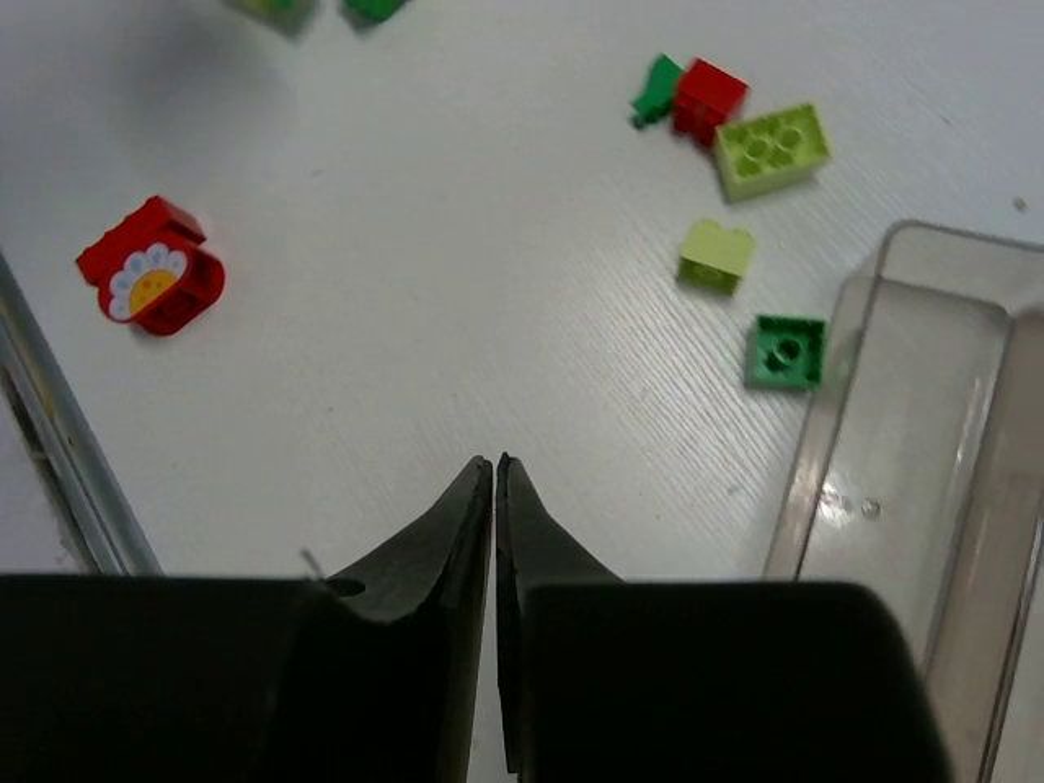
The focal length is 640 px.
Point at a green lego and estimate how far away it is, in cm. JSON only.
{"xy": [774, 150], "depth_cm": 31.6}
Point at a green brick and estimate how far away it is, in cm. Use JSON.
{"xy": [715, 253], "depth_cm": 30.0}
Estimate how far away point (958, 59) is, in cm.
32.3
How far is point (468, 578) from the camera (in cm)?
8.6
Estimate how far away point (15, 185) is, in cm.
42.4
